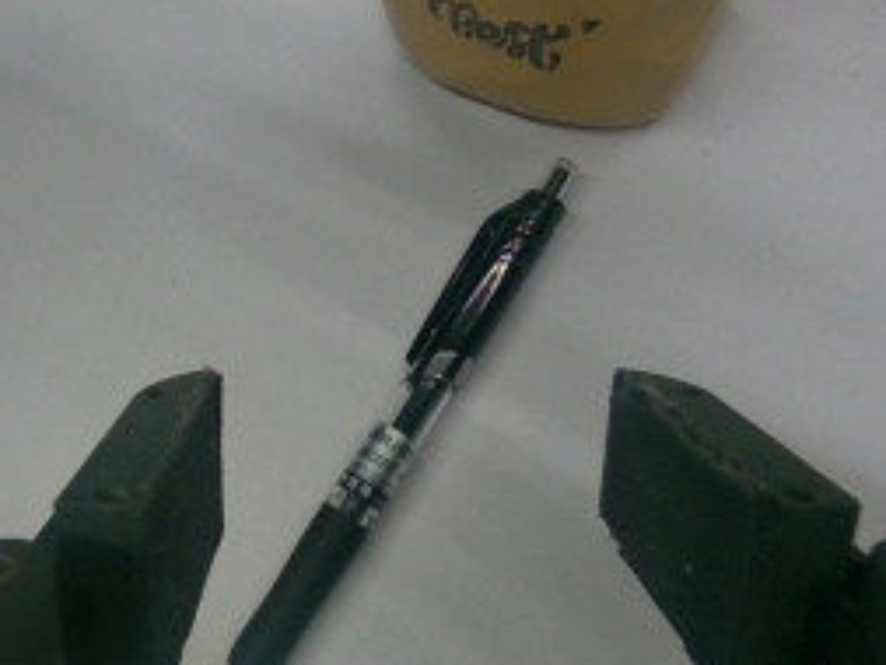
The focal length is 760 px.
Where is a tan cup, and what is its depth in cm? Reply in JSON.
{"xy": [565, 40], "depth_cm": 15.6}
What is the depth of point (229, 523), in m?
0.176
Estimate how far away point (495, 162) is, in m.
0.190
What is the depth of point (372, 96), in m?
0.206
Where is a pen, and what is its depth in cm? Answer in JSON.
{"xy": [509, 243], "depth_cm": 17.2}
